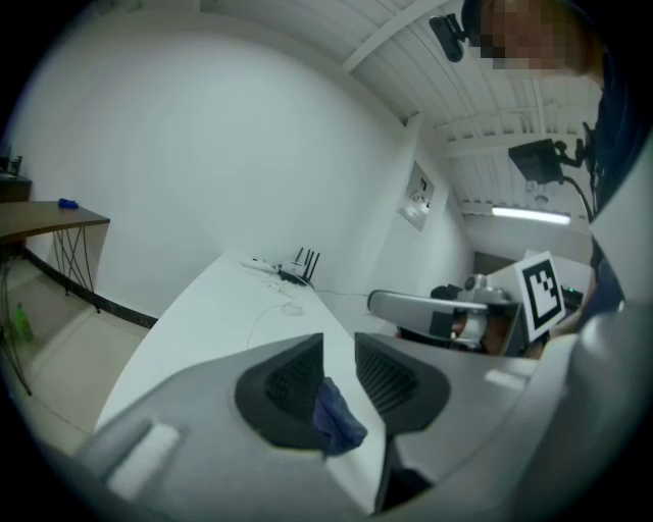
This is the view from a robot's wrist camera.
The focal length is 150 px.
Which is the far one, the surface at x=363, y=266 or the surface at x=274, y=266?
Answer: the surface at x=363, y=266
What is the depth value of the surface at x=341, y=192 (cm)?
Answer: 115.9 cm
Given the surface at x=227, y=216 and the surface at x=410, y=275, return the one closer to the camera.
Answer: the surface at x=227, y=216
Given the surface at x=404, y=241 and the surface at x=220, y=308, return the one farther from the camera.
Answer: the surface at x=404, y=241
